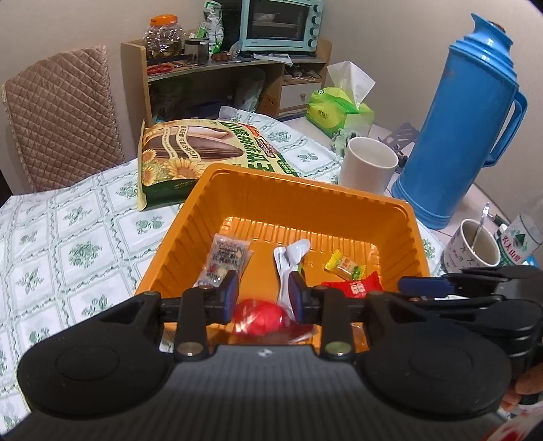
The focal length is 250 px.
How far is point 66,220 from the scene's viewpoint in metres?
0.301

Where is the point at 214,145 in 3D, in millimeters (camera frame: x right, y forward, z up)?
(-81, 395, 112)

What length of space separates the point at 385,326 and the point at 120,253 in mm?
304

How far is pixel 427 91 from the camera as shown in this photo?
0.783m

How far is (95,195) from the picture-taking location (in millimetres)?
342

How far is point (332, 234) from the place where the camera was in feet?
1.088

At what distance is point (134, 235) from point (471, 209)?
64.3 centimetres

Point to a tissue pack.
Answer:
[340, 112]

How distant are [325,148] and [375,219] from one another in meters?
0.211

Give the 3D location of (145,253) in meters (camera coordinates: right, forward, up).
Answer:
(-0.146, 0.283, -0.048)

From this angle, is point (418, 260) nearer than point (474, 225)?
Yes

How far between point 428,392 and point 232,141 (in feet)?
1.400

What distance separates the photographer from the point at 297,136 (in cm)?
50.3

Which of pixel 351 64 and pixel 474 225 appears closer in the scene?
pixel 474 225

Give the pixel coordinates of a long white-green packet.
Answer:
(288,268)

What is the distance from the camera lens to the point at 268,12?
2.723 ft

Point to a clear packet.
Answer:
(225, 257)

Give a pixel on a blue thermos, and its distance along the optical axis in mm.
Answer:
[464, 115], 249 mm

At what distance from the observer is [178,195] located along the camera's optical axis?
34.3cm

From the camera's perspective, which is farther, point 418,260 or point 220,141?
point 220,141

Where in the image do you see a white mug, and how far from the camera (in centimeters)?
[367,167], 32.6 centimeters

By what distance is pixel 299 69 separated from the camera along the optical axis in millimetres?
1096

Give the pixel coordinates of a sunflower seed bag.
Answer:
[189, 152]
